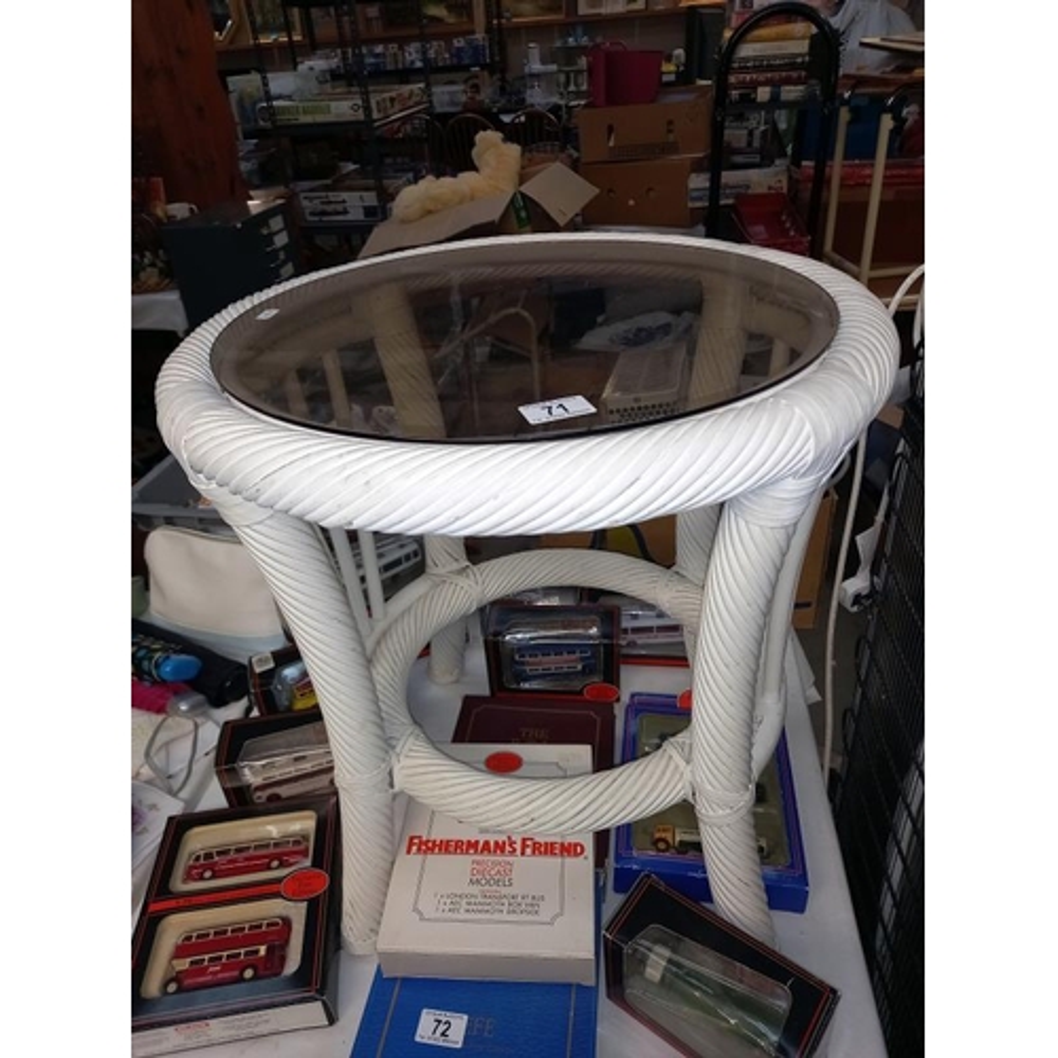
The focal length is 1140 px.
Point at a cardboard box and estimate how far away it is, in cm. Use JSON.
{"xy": [667, 553], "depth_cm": 145.3}
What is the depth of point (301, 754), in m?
1.020
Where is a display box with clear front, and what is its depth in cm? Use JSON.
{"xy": [680, 824], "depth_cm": 97.3}
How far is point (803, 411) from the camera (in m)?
0.714
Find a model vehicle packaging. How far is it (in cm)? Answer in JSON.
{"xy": [491, 887], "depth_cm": 90.1}
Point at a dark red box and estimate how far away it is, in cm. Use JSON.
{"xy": [544, 731], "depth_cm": 103.5}
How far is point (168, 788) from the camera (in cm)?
106.2
